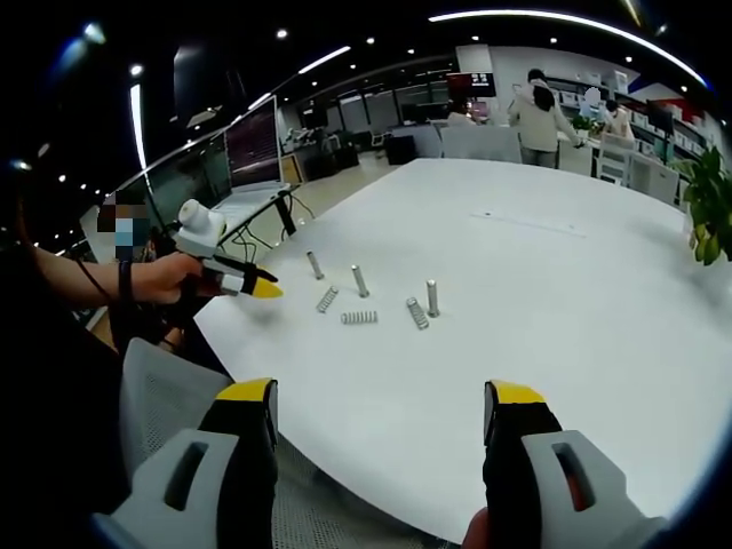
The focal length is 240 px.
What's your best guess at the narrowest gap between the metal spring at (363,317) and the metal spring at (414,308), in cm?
4.5 centimeters
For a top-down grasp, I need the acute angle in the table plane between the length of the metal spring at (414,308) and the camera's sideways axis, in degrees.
78 deg
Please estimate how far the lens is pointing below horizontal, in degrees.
36 deg
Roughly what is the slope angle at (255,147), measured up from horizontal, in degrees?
77 deg
